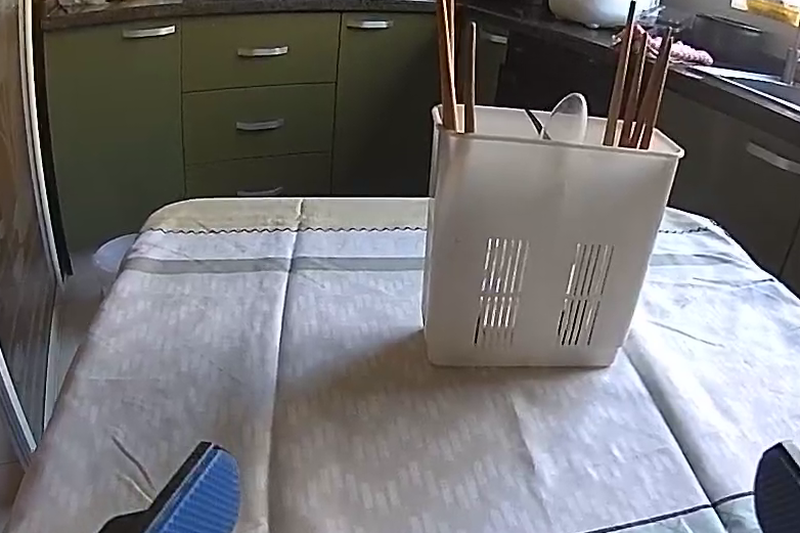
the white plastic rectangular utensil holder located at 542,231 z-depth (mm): 364
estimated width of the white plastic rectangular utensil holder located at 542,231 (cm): 13.8
